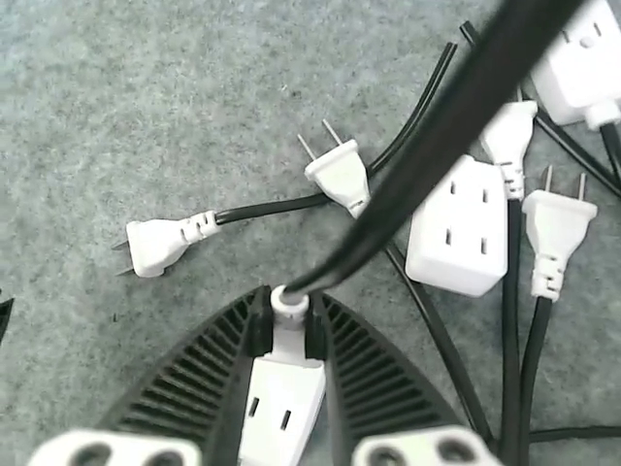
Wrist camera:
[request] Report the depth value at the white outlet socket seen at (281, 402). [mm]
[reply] I'd say 163 mm.
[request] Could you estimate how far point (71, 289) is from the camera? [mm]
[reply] 202 mm, roughly.
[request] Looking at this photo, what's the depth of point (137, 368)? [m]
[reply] Roughly 0.191 m.
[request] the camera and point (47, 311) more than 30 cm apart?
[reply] No
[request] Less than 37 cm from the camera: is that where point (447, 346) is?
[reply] Yes
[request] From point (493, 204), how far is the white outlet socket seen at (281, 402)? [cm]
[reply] Best guess: 10.6 cm.
